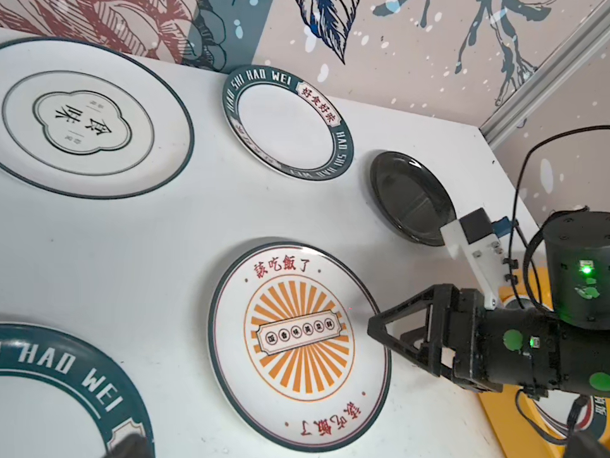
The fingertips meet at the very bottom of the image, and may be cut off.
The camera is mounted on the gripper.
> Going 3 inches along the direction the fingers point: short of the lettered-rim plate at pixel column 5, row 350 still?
yes
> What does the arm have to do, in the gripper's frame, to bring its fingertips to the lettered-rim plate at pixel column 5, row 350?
8.5 inches to the left; 4.2 inches down; 5.6 inches forward
